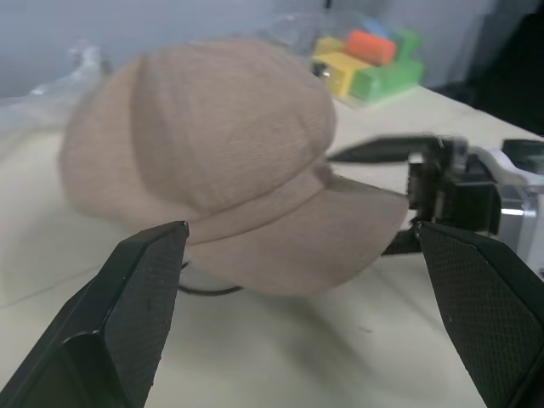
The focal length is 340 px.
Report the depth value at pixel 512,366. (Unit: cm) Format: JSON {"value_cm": 6.3}
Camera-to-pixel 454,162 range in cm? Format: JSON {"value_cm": 18.9}
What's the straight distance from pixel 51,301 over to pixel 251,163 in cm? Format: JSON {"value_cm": 23.5}
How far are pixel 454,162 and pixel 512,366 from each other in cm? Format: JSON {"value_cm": 15.0}
